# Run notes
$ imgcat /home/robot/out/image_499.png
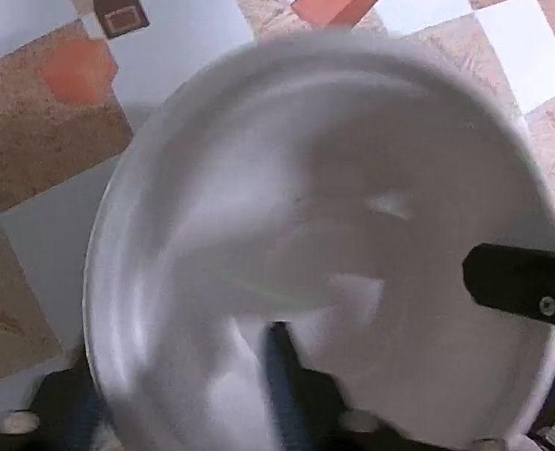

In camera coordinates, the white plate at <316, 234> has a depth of 5.7 inches.
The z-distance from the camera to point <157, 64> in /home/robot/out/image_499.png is 7.0 inches.
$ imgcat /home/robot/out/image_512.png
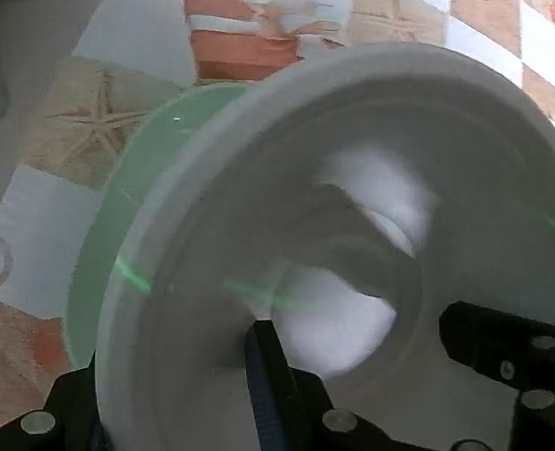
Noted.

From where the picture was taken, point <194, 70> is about 8.4 inches away.
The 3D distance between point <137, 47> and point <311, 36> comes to 3.6 inches.
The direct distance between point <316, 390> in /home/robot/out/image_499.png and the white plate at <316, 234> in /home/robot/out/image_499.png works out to 2.3 inches.
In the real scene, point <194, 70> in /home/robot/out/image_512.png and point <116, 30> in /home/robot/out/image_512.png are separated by 1.8 inches, point to point.
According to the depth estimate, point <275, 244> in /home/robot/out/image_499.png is 5.4 inches from the camera.
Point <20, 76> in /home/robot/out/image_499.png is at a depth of 6.4 inches.
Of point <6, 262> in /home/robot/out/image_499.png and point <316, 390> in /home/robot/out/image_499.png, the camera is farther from point <6, 262> in /home/robot/out/image_499.png.
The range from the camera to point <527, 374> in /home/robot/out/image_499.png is 4.8 inches.
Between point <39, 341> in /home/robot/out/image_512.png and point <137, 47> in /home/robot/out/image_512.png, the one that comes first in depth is point <39, 341> in /home/robot/out/image_512.png.
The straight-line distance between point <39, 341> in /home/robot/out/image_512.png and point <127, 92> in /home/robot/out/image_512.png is 4.8 inches.
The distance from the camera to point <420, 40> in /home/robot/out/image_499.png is 8.4 inches.
